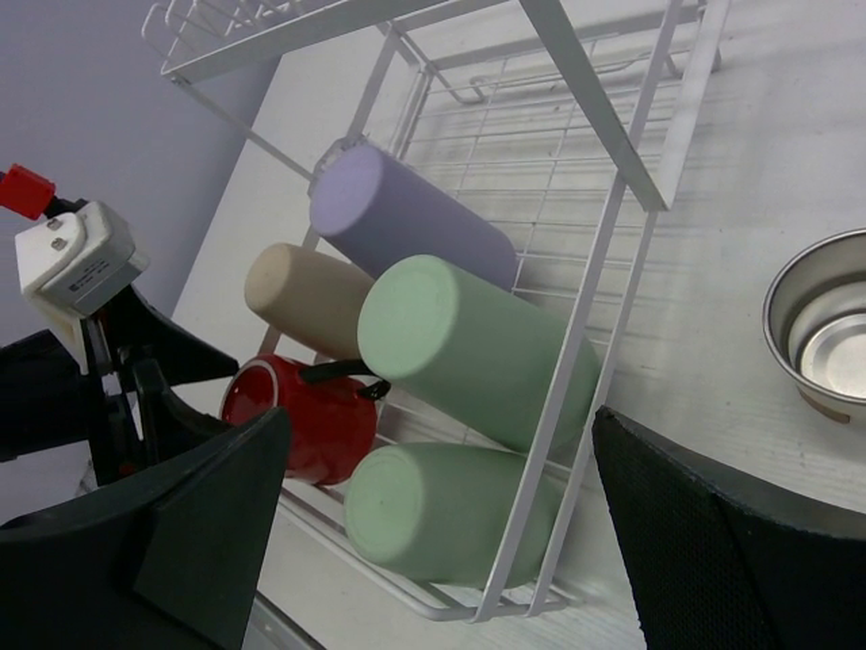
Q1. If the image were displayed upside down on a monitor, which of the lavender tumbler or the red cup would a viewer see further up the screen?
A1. The red cup

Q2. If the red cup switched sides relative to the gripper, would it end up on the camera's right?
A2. Yes

